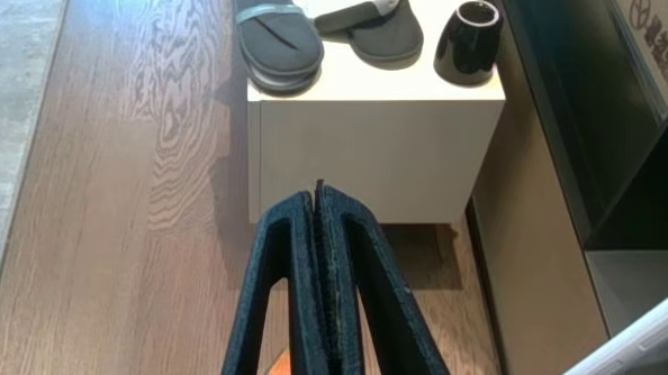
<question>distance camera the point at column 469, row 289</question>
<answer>It's 139.2 centimetres away.</answer>
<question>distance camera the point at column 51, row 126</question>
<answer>It's 155.9 centimetres away.</answer>
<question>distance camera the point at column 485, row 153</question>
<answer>It's 121.9 centimetres away.</answer>
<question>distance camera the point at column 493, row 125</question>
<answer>It's 117.4 centimetres away.</answer>
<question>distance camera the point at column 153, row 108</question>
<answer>It's 162.7 centimetres away.</answer>
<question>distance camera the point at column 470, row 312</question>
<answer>It's 135.8 centimetres away.</answer>
